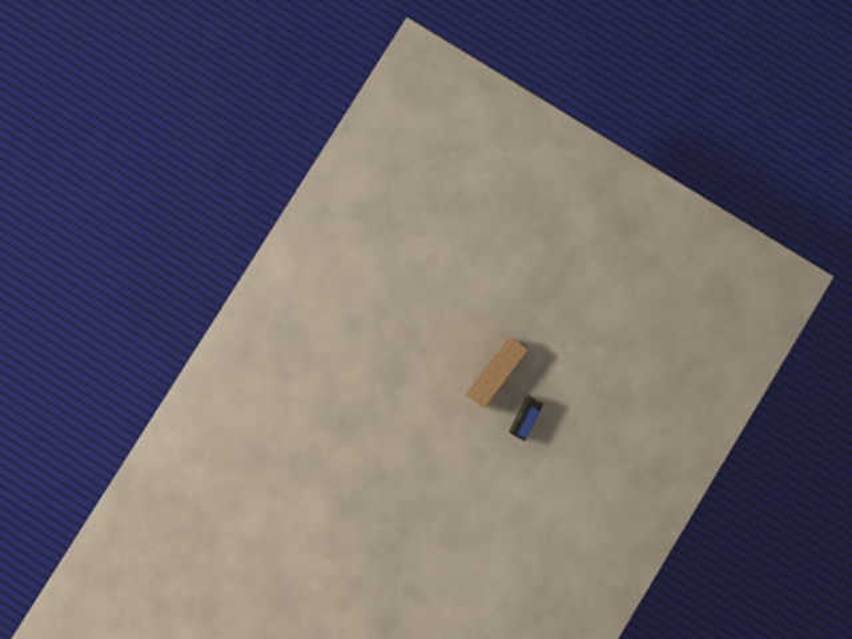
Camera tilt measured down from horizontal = 87°
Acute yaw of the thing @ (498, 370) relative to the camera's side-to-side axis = 53°
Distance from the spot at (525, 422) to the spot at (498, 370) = 7.3 cm
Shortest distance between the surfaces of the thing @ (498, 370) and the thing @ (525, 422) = 3.8 cm
